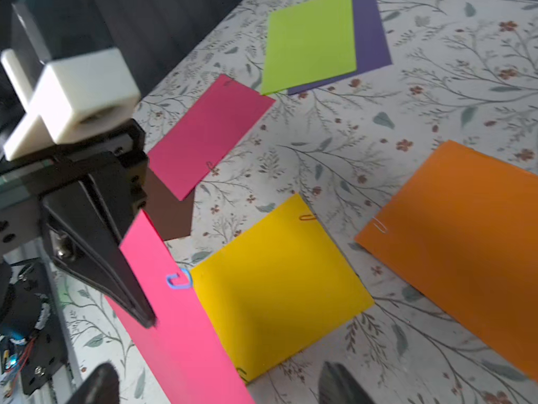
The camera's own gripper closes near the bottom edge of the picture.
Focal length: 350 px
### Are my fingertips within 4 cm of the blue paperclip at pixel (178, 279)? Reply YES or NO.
NO

